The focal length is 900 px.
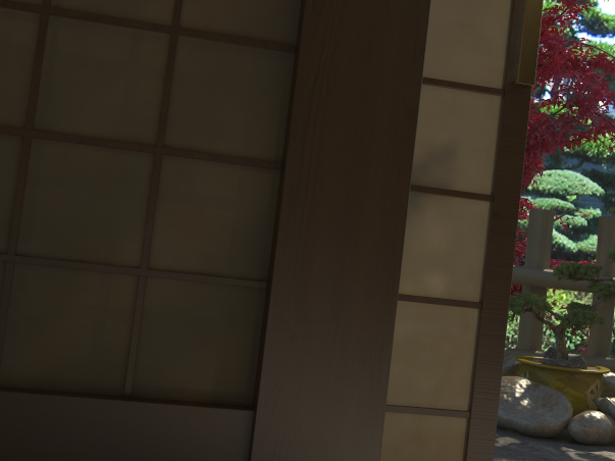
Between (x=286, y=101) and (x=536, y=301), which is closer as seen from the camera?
(x=286, y=101)

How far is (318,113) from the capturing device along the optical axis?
182 cm

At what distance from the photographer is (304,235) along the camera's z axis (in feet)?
5.96

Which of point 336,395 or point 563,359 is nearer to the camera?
point 336,395

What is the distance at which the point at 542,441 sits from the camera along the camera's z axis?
364 centimetres

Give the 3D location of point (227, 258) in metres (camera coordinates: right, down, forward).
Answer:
(-0.16, 0.06, 1.89)

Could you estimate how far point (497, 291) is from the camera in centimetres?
207

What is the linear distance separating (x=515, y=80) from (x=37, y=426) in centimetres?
127

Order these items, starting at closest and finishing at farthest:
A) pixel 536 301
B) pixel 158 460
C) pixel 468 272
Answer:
1. pixel 158 460
2. pixel 468 272
3. pixel 536 301

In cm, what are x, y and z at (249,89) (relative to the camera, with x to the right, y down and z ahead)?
(-12, -30, 190)

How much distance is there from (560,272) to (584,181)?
4.61 m

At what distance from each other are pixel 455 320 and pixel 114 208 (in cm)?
80

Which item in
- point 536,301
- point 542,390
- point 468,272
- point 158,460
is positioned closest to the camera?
point 158,460

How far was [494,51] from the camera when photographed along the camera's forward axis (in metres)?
2.08

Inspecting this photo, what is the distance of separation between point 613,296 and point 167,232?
2.83 m

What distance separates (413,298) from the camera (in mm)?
2048

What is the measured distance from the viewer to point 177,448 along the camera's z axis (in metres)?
1.83

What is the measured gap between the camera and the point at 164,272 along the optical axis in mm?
1866

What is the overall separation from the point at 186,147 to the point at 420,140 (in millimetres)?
541

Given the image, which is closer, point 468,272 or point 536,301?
point 468,272

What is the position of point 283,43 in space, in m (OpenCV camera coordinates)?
(-0.05, -0.40, 1.91)

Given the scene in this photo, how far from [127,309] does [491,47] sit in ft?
3.31

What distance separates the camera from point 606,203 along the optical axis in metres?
8.52
